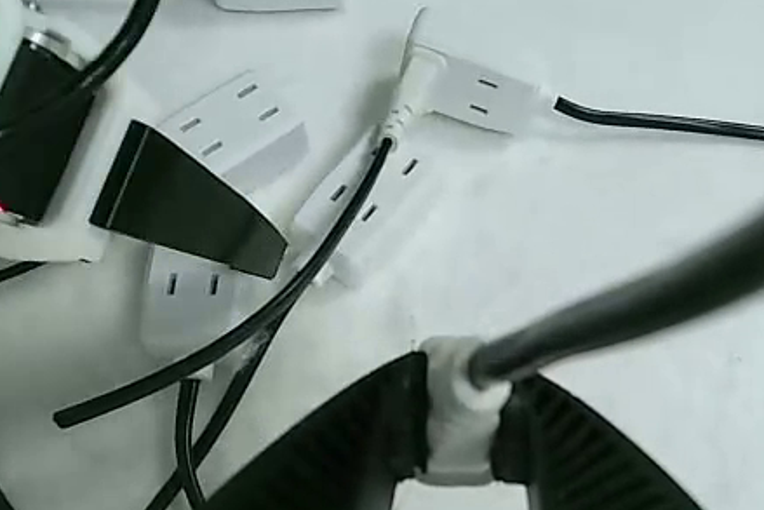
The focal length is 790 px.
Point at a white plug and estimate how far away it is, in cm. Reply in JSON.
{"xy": [449, 434], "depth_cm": 12.3}
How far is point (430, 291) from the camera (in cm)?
26.1
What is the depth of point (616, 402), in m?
0.250
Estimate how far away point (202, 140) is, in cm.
25.7
